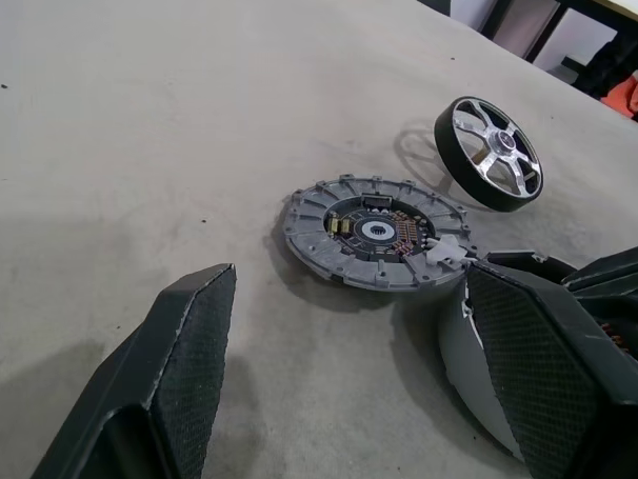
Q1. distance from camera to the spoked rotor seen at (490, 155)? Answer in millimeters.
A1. About 268 mm

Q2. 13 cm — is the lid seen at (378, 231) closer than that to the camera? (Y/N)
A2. N

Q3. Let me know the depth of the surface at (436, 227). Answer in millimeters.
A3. About 203 mm

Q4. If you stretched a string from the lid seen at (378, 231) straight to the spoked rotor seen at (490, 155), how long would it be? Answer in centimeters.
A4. About 12 cm

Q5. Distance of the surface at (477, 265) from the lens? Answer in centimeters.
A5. About 10 cm

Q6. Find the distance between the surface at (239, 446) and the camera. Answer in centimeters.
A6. About 13 cm

